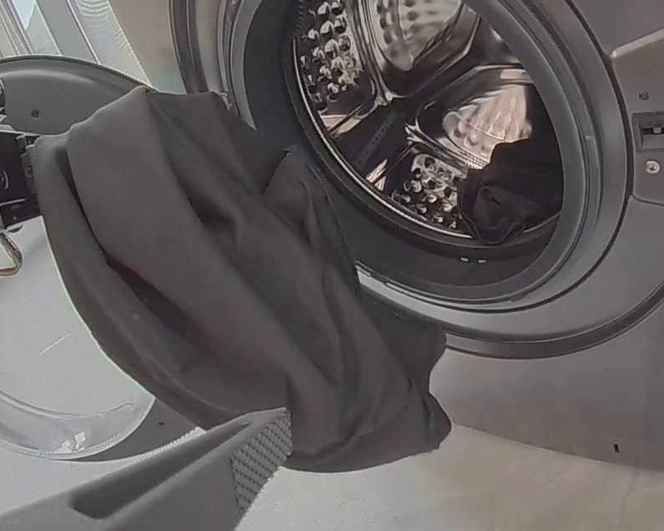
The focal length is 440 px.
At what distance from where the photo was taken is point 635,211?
211mm

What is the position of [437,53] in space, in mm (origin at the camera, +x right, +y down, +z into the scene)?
(133, -293, 545)

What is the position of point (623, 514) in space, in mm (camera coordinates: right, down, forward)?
(315, 317, 411)

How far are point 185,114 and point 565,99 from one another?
0.198 m

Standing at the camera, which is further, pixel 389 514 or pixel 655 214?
pixel 389 514

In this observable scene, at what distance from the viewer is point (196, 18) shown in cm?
35.5

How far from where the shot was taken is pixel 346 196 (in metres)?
0.481

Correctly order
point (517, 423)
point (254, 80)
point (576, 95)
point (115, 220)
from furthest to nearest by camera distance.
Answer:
point (517, 423)
point (254, 80)
point (115, 220)
point (576, 95)

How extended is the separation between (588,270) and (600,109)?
0.409ft

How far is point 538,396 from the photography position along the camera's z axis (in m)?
0.420

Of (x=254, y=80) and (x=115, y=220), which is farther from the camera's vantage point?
(x=254, y=80)

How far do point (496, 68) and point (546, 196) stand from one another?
8.59 inches

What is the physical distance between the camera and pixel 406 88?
2.048 feet

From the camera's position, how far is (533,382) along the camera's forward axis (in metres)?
0.406

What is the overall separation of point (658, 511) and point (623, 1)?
54.4 centimetres

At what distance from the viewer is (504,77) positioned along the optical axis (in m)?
0.502

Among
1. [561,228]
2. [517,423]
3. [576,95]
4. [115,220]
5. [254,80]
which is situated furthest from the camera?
[517,423]

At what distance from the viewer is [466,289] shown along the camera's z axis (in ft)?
1.238

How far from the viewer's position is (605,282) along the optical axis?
0.859ft

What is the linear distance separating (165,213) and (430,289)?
0.269 meters

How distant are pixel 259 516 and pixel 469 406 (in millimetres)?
416

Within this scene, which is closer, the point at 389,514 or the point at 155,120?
the point at 155,120

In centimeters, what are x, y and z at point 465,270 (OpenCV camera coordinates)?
(12.6, 0.6, 40.9)
